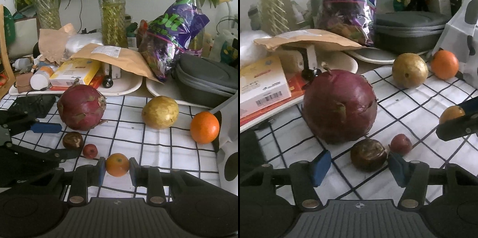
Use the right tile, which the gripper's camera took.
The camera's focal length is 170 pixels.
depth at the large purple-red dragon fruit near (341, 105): 0.134 meters.
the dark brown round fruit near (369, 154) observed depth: 0.152 meters.
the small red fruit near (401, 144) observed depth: 0.162 meters.
